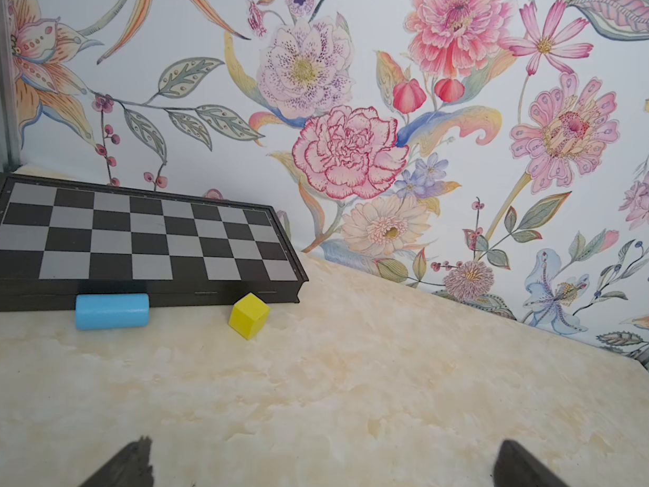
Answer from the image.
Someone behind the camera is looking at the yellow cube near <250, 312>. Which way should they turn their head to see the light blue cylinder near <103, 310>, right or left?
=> Left
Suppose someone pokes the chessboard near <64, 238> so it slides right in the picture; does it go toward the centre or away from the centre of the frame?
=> Toward the centre
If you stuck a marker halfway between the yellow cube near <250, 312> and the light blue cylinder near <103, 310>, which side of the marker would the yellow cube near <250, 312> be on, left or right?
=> Right
